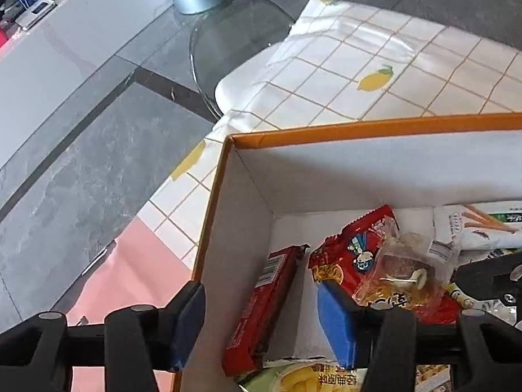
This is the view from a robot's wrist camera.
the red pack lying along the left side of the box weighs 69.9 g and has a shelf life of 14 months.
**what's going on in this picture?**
a black and blue gripper is held over an open white box with an orange rim that has several colorful snack packs inside, next to a checked cloth and a gray tiled floor.

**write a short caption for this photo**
a gripper reaches toward an open box of packaged snacks on a lemon-print tablecloth.

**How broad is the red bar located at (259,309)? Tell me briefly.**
Something like 0.023 m.

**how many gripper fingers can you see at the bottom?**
two

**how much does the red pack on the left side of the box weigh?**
69.9 g

